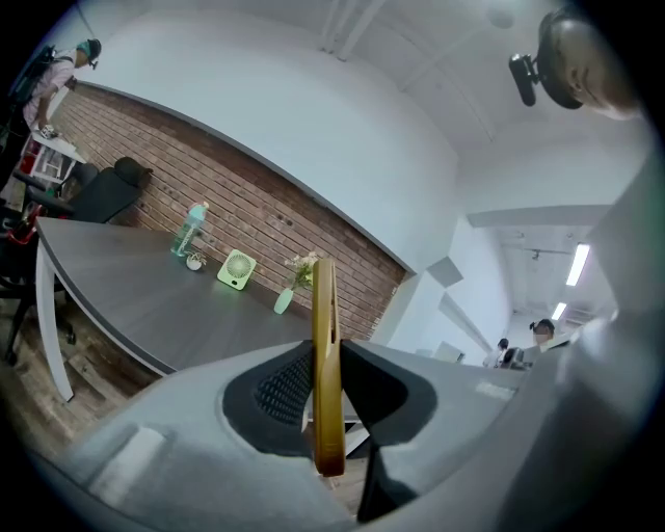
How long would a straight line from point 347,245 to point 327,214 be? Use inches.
10.5 in
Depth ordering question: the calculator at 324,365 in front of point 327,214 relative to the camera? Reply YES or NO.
YES
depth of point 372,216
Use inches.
41.0 in
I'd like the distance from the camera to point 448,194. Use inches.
52.6 in
